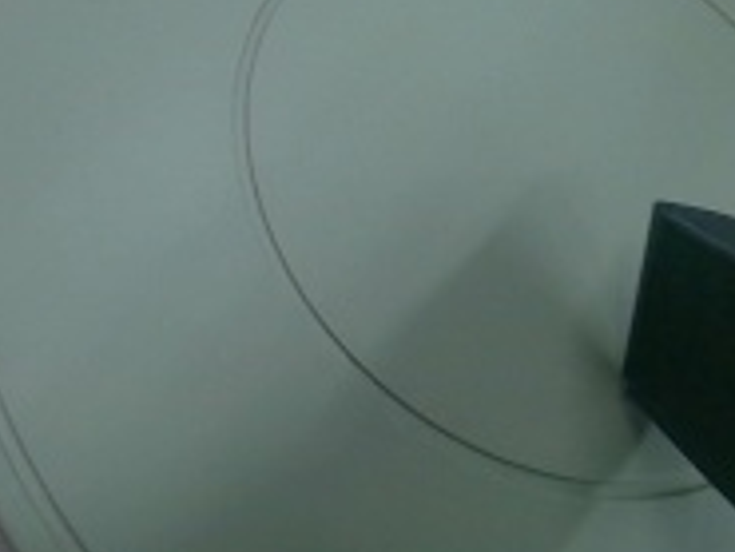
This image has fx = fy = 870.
The spot at pixel (49,379) — depth? In metres, please.
0.087m

Measure the straight-line distance from the spot at pixel (200,41) to the spot at pixel (180,152). In metres, please.
0.017m

How far away from the viewer does the spot at pixel (701,327) sit? In metres, please.
0.087m

